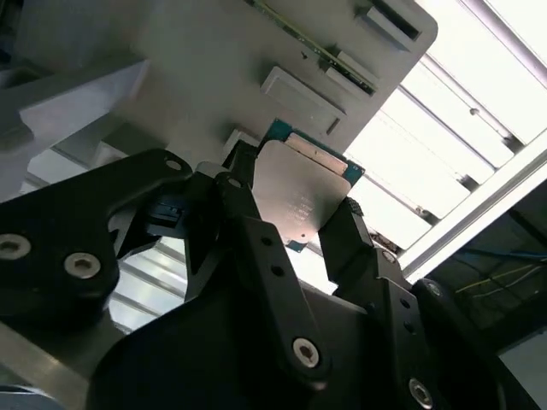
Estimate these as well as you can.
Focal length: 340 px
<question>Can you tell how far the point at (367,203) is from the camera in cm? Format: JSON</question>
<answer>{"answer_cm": 26.9}</answer>
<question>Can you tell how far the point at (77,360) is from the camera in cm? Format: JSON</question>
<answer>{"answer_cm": 5.7}</answer>
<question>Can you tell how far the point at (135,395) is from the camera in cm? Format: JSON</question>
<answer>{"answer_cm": 5.2}</answer>
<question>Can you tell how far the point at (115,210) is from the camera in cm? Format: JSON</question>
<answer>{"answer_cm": 8.1}</answer>
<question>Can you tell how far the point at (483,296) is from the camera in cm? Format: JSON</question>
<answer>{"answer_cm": 137.3}</answer>
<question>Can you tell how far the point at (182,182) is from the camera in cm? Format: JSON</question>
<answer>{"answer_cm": 10.6}</answer>
